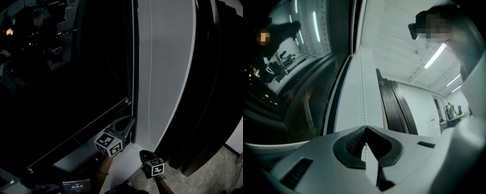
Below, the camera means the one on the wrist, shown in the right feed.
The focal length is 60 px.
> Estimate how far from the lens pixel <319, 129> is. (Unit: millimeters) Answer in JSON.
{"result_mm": 171}
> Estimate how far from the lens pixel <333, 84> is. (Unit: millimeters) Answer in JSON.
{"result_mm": 287}
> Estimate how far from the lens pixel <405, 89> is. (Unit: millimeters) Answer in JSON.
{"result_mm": 2060}
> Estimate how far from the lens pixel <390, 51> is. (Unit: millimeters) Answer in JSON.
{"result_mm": 1231}
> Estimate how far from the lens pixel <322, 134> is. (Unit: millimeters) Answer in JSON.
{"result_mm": 173}
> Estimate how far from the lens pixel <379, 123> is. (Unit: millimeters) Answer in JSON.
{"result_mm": 292}
